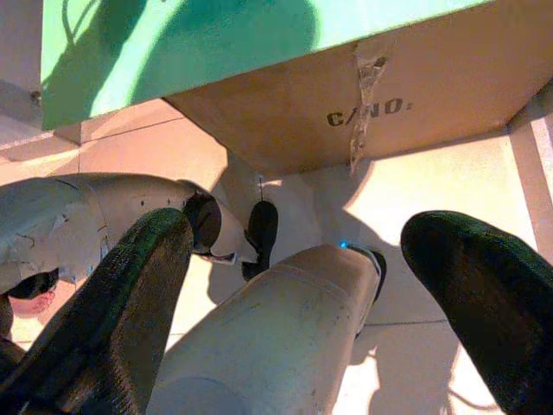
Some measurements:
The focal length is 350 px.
Find the box and give the pixel.

[390, 94]

